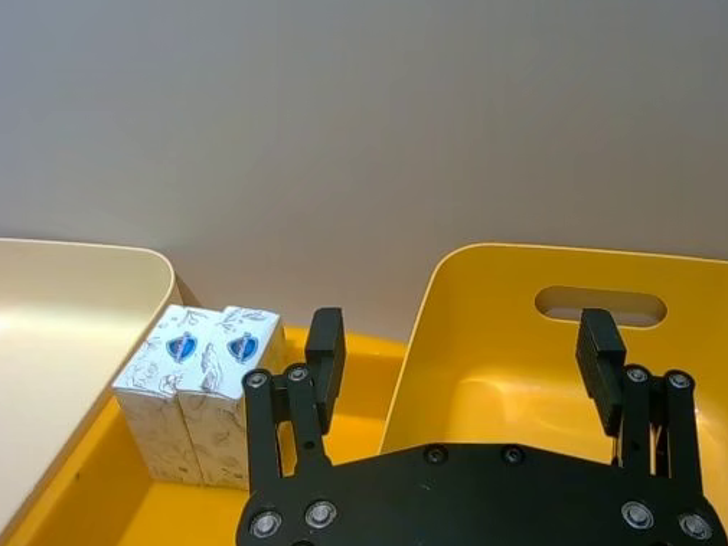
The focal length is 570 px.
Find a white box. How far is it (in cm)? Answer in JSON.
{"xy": [247, 342], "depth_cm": 31.4}
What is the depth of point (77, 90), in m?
0.348
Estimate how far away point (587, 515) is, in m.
0.110
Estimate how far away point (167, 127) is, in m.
0.351
